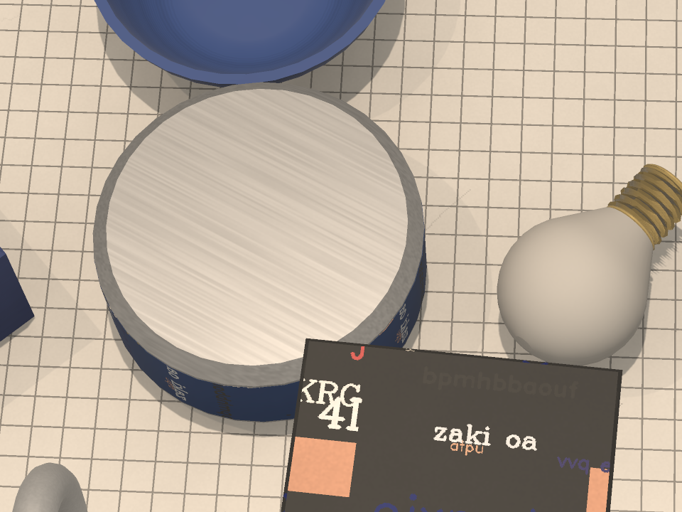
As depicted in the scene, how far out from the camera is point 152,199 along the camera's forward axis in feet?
2.021

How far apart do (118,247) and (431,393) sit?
0.584 ft

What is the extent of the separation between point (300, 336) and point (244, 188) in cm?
4.4

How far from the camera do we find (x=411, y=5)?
0.674 m

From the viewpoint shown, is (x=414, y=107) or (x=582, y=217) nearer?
(x=582, y=217)

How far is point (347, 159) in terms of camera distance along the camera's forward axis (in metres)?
0.618

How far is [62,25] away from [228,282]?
0.113 metres

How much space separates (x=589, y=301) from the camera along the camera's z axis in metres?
0.598

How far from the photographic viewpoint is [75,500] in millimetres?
564

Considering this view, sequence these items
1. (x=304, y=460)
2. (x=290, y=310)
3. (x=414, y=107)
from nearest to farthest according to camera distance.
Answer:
(x=304, y=460) → (x=290, y=310) → (x=414, y=107)

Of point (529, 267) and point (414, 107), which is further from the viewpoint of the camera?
point (414, 107)

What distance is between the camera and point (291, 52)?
26.15 inches

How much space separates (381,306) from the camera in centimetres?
60.2

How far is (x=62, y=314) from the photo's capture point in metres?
0.643

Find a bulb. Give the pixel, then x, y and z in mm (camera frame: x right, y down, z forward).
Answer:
(588, 273), at (62, 4, 598)

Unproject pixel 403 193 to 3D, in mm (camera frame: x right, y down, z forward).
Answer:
(16, -16, 613)

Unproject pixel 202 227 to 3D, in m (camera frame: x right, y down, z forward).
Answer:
(-0.035, -0.007, 0.612)

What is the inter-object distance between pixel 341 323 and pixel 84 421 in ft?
0.258
